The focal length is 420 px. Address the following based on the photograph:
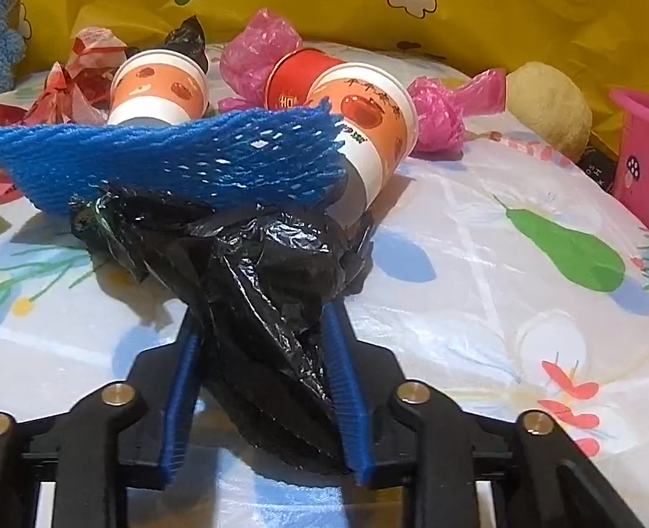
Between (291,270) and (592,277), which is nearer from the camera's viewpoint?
(291,270)

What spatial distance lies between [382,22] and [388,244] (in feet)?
1.258

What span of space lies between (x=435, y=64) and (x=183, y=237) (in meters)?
0.477

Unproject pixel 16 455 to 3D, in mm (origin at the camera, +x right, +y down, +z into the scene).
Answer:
(-54, 38, 57)

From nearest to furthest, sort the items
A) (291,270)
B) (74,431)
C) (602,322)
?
(74,431)
(291,270)
(602,322)

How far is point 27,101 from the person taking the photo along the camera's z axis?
0.361 m

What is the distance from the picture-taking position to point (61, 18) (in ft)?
1.267

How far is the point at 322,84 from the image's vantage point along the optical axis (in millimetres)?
219

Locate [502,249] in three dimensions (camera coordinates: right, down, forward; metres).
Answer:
(0.095, -0.005, 0.212)

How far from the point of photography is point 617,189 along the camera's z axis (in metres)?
0.278

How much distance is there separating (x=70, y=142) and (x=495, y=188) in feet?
0.821

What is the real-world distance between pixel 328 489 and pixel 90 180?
0.506 feet

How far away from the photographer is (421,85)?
0.282 metres

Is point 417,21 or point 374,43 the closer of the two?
point 417,21

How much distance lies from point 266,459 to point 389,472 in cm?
6.0

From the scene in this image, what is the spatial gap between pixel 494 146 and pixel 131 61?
0.944ft

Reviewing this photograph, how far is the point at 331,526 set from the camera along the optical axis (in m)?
0.102

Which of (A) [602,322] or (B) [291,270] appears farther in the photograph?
(A) [602,322]

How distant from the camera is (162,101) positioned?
0.213 metres

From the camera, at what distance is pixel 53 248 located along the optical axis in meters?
0.182

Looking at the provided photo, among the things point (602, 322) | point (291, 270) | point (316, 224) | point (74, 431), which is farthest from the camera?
point (602, 322)

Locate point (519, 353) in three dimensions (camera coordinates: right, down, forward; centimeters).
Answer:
(8.0, 3.8, 15.6)

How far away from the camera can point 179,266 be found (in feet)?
0.372
